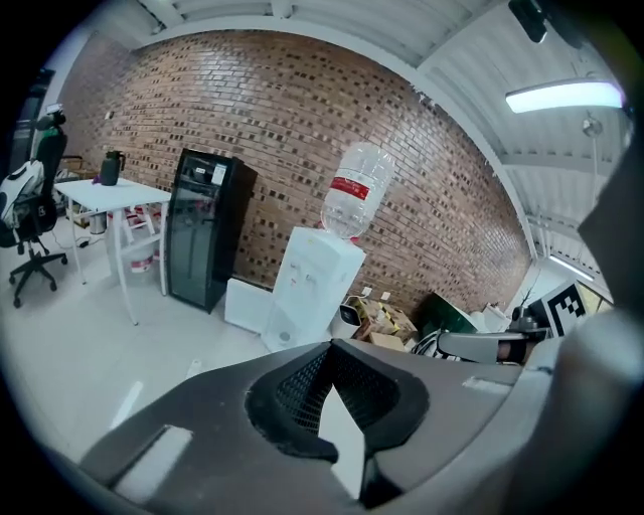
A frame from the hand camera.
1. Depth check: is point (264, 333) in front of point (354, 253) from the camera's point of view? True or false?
False.
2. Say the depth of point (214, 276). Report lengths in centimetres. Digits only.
85.9
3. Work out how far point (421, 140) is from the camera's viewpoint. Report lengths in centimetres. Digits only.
98.7
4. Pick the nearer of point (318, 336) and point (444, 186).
point (318, 336)
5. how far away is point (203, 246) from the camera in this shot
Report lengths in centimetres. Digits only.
74.9
